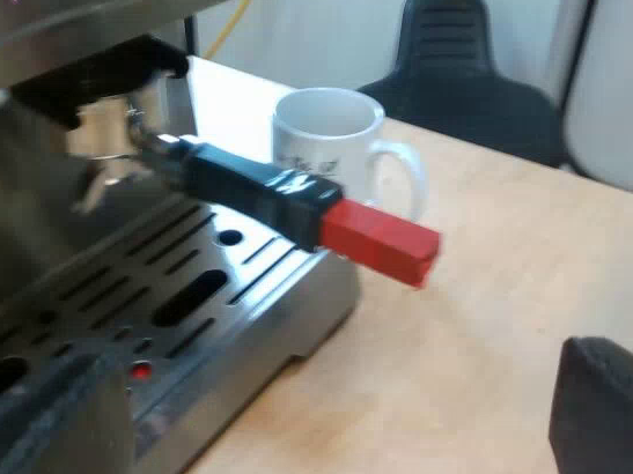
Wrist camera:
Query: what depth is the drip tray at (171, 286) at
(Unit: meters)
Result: ~0.400 meters
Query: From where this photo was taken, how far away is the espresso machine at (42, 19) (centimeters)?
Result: ~21.3 centimeters
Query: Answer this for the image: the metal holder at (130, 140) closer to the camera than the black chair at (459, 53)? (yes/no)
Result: yes
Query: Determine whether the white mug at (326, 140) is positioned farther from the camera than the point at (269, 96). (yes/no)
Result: no
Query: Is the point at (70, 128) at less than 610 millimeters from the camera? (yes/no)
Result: yes
